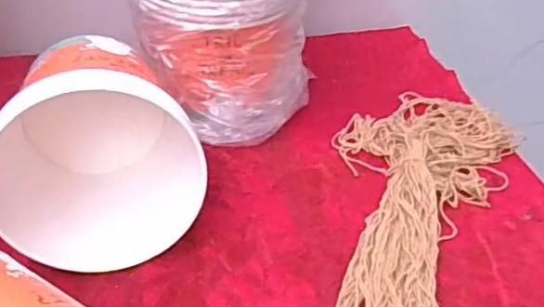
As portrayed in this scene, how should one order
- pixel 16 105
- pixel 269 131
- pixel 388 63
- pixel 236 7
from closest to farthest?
pixel 16 105, pixel 236 7, pixel 269 131, pixel 388 63

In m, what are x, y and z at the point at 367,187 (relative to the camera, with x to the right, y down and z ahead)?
(0.094, 0.034, 0.587)

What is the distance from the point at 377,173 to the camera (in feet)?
1.970

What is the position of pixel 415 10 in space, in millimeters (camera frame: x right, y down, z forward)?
(394, -393, 1647)

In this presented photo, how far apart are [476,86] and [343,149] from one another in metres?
1.167

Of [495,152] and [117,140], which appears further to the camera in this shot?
[495,152]

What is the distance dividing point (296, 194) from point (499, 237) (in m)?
0.189

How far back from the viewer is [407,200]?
21.26 inches

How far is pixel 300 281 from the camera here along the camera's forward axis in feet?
1.590

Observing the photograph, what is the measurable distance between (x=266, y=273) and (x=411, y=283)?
0.382 feet

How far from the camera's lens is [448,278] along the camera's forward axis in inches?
19.50

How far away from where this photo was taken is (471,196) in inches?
22.51

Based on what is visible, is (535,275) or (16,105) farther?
(535,275)

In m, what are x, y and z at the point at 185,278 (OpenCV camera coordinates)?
(-0.072, 0.103, 0.478)

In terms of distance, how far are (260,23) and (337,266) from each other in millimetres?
238

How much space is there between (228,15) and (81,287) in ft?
0.893

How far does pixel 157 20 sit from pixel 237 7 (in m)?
0.084

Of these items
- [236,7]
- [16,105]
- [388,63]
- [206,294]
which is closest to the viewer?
[16,105]

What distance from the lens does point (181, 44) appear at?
56.5cm

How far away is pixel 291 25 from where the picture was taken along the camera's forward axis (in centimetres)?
59.6

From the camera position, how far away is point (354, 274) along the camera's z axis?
48.4 cm

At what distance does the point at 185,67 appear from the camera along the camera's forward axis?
58.8 centimetres

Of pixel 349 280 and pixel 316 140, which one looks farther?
pixel 316 140
